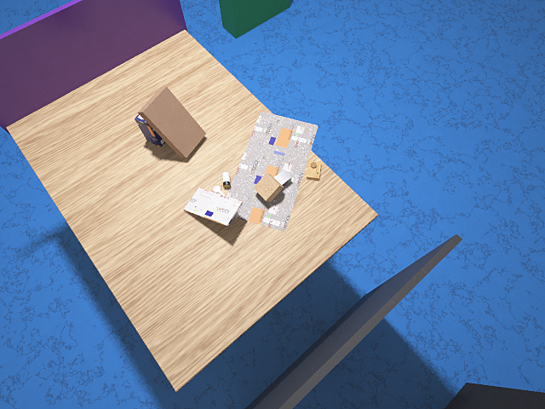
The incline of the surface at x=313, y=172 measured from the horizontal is 1°.
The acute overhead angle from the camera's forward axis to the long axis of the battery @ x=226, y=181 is 7°.
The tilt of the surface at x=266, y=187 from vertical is 63°.
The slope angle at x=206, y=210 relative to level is 24°.
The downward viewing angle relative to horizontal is 66°.
